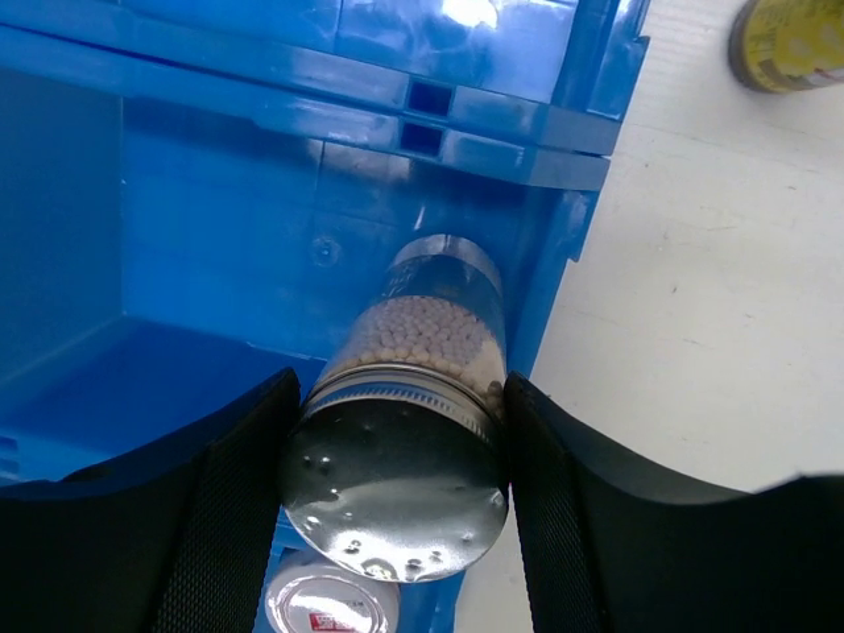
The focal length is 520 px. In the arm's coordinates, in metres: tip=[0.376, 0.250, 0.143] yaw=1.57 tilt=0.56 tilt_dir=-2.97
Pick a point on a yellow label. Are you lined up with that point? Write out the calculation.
Yellow label: at (793, 36)
Going straight down, the gripper lands at: (400, 381)
Offset right in the image ≈ 0.129 m
Offset up in the image ≈ 0.102 m
Image right, in the arm's axes = (cos(yaw), sin(yaw)) = (cos(1.57), sin(1.57)) = (0.001, 1.000)
Image up, in the arm's axes = (-sin(yaw), cos(yaw)) = (-1.000, 0.001)
Move = offset right × image right + offset up × image up = 0.129 × (0.001, 1.000) + 0.102 × (-1.000, 0.001) = (-0.102, 0.129) m
Target = tip + move = (0.376, 0.250) + (-0.102, 0.129) = (0.274, 0.379) m
Distance to move = √((-0.102)² + 0.129²) = 0.164 m
Lined up (within 0.02 m)? 0.164 ≥ 0.02, so no
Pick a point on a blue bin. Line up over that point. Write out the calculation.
Blue bin: at (599, 75)
Going straight down, the gripper lands at: (400, 381)
Offset right in the image ≈ 0.061 m
Offset up in the image ≈ 0.088 m
Image right, in the arm's axes = (cos(yaw), sin(yaw)) = (cos(1.57), sin(1.57)) = (0.001, 1.000)
Image up, in the arm's axes = (-sin(yaw), cos(yaw)) = (-1.000, 0.001)
Move = offset right × image right + offset up × image up = 0.061 × (0.001, 1.000) + 0.088 × (-1.000, 0.001) = (-0.088, 0.061) m
Target = tip + move = (0.376, 0.250) + (-0.088, 0.061) = (0.288, 0.311) m
Distance to move = √((-0.088)² + 0.061²) = 0.107 m
Already lined up (within 0.02 m)? 0.107 ≥ 0.02, so no
